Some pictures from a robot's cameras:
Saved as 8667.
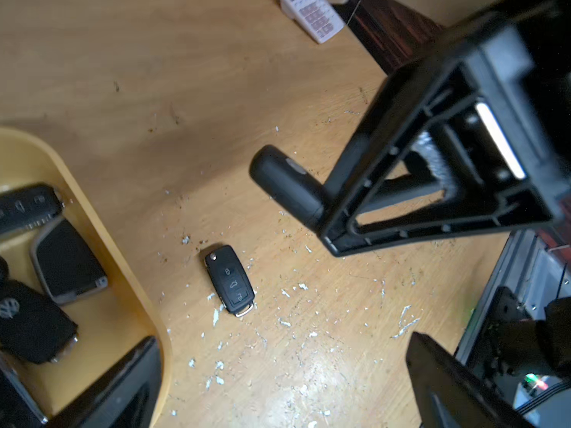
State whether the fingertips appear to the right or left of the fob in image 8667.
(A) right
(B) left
(A) right

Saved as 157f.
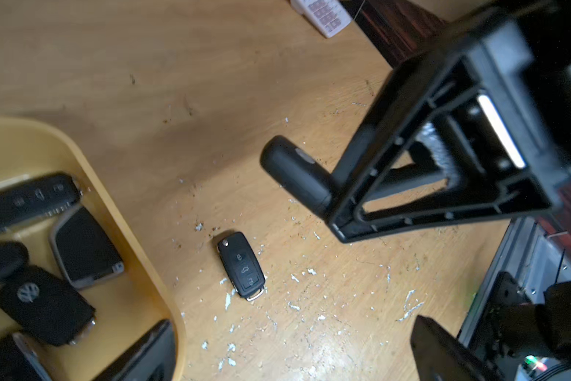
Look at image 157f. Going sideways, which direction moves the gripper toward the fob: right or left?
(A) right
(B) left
(B) left

